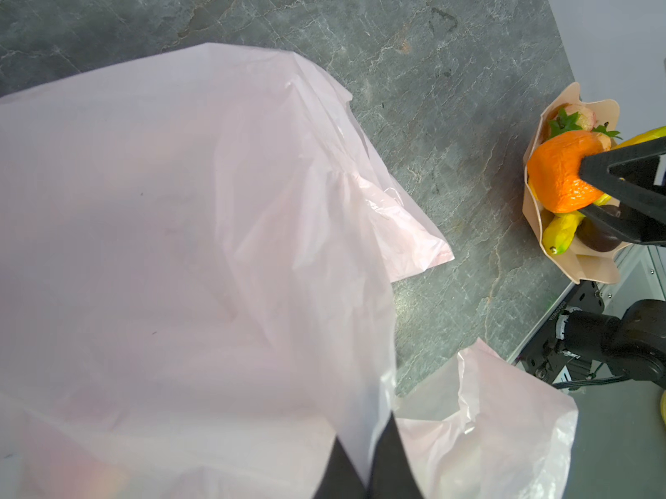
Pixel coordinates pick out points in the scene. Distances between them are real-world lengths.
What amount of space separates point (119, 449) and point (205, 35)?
1.040ft

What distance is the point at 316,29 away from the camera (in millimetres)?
292

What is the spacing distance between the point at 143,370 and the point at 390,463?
23.2cm

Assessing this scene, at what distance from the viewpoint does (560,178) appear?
0.248 metres

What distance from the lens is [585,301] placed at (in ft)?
1.370

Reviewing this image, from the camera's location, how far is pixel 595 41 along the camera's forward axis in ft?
1.327

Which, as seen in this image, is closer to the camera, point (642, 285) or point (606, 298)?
point (606, 298)

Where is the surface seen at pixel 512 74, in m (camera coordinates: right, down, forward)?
(0.262, -0.239, 0.381)

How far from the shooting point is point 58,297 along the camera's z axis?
22.3cm

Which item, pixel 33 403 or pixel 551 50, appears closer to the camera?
pixel 33 403

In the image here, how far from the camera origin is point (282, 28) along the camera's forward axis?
0.282 m

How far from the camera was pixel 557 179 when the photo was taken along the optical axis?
0.250 meters

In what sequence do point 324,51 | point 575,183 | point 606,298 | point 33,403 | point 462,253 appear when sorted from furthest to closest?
point 606,298
point 462,253
point 324,51
point 575,183
point 33,403

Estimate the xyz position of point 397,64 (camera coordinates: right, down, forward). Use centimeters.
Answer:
(7.7, -20.4, 32.2)

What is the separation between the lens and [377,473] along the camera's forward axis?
63 millimetres

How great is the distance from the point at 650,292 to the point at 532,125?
42.2 centimetres

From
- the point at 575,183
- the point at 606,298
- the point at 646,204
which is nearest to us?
the point at 646,204

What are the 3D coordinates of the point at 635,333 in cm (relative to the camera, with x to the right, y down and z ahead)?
(35.5, 9.3, 29.5)

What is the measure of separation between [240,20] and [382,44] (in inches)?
5.96

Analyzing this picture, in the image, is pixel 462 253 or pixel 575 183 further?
pixel 462 253

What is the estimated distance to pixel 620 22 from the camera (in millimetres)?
375

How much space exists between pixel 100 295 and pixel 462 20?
19.09 inches

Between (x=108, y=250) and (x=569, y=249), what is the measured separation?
538 millimetres
